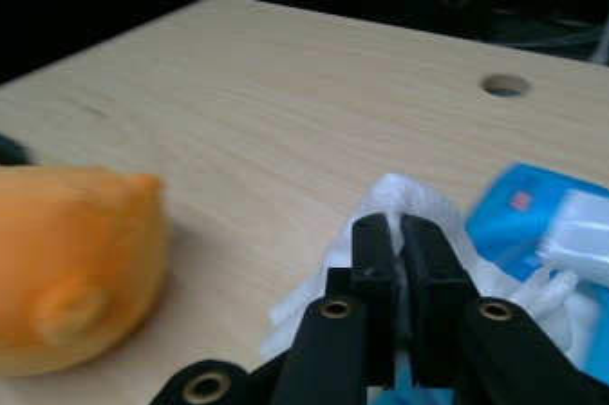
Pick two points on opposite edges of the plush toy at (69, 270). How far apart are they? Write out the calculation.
Actual span ≈ 10.5 cm
Opposite edges: (69, 167), (69, 366)
Apparent span = 366 − 167 = 199 px
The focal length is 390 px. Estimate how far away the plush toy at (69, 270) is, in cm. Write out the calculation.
Distance from the camera = focal length × actual span ÷ apparent span = 390 × 10.5 ÷ 199 = 20.6 cm
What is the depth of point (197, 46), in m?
0.538
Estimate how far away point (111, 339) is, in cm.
21.4
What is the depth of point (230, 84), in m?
0.450
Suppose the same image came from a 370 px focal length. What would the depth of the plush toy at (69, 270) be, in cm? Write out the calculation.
Distance from the camera = focal length × actual span ÷ apparent span = 370 × 10.5 ÷ 199 = 19.5 cm
